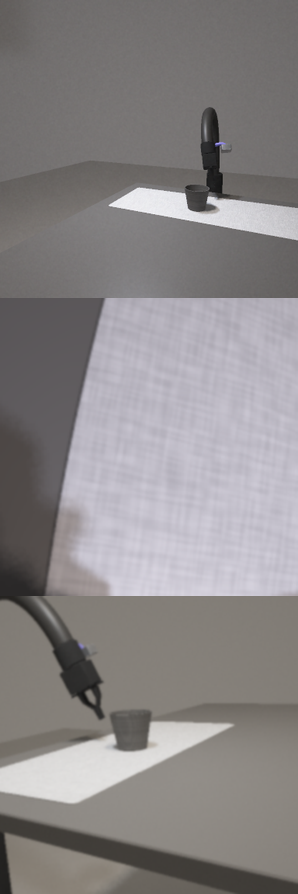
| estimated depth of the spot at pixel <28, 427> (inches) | 8 |
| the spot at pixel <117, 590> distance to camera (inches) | 7 |
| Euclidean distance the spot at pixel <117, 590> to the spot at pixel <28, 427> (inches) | 3 |
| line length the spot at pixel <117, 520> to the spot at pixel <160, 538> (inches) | 1 |
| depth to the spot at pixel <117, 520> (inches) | 8 |
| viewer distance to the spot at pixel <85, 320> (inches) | 9 |
